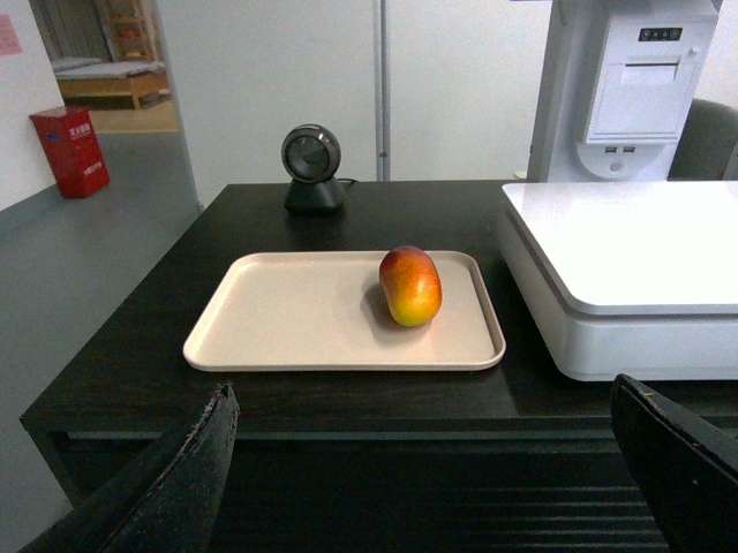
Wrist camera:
The round black scanner seen at (311, 168) appears at a camera distance of 0.72 meters.
From where the picture was taken, the flat beige tray seen at (300, 328) is about 0.48 meters away.
The estimated depth of the dark red mango seen at (411, 287) from the camera is 0.45 meters.
Looking through the camera, the point at (160, 307) is about 0.52 meters away.
Of the point at (565, 179) and the point at (220, 351), the one in front from the camera's view is the point at (220, 351).
A string stretched from the dark checkout counter seen at (149, 357) to the point at (220, 351) would measure 0.07 meters.
The range from the camera to the dark checkout counter seen at (149, 357) is 0.45 meters.
In camera coordinates, the point at (329, 471) has a depth of 0.38 meters.
